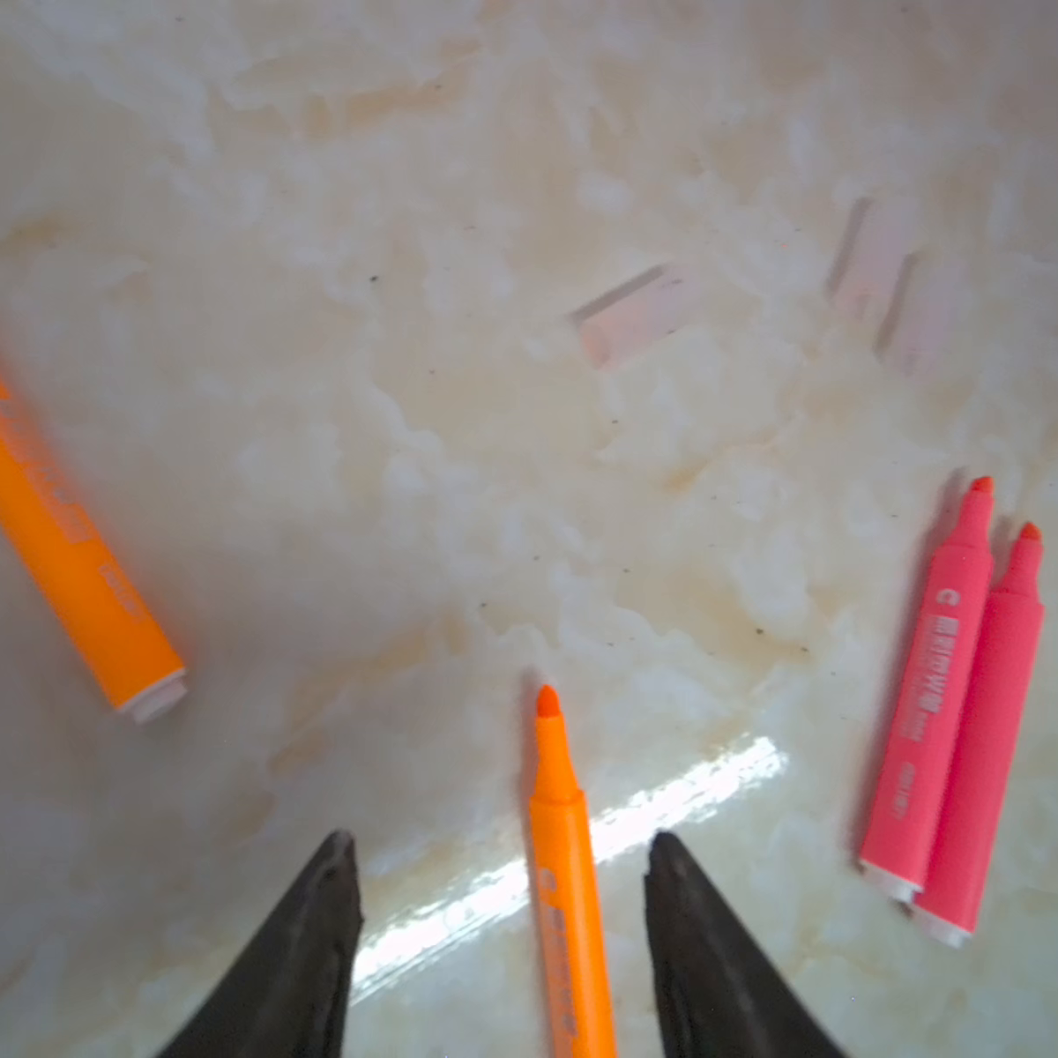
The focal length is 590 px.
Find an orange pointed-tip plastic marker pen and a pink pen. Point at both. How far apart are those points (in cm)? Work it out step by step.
Orange pointed-tip plastic marker pen: pixel (569, 912), depth ≈ 14.5 cm
Pink pen: pixel (946, 909), depth ≈ 16.5 cm
Gap in the image plane ≈ 10.8 cm
Depth gap = 16.5 − 14.5 = 2.0 cm
Distance = √(gap in the image plane² + depth gap²) = √(10.8² + 2.0²) = 11.0 cm
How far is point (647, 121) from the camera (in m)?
0.190
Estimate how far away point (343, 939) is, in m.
0.086
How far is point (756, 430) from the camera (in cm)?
18.5
